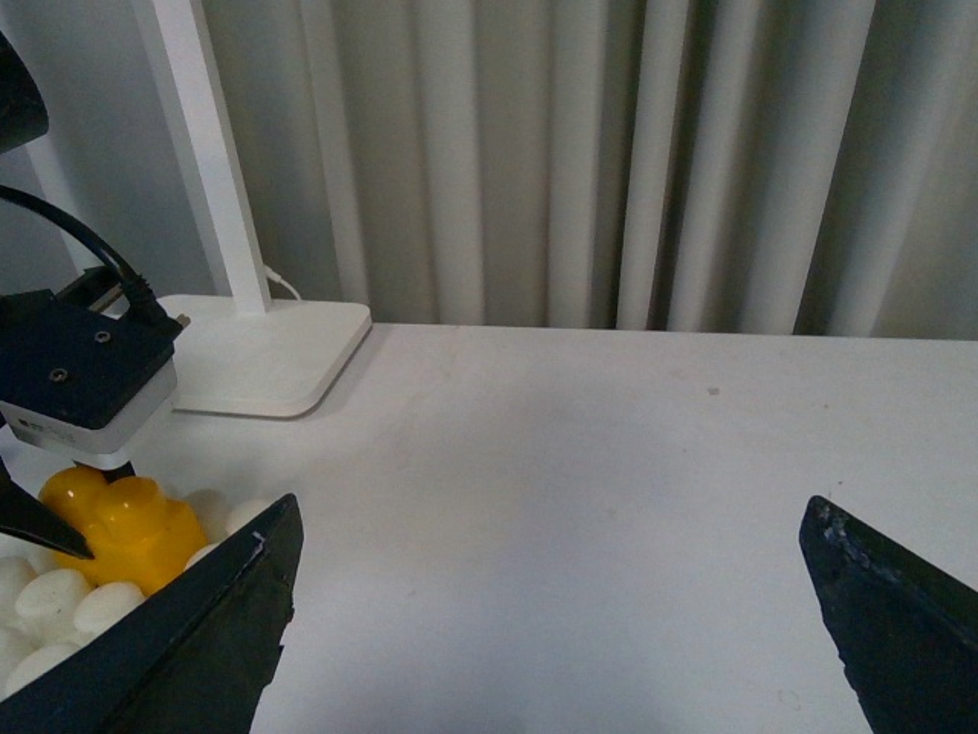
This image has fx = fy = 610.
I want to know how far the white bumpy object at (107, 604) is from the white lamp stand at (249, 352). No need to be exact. about 0.24 m
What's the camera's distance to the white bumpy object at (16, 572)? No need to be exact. about 0.28 m
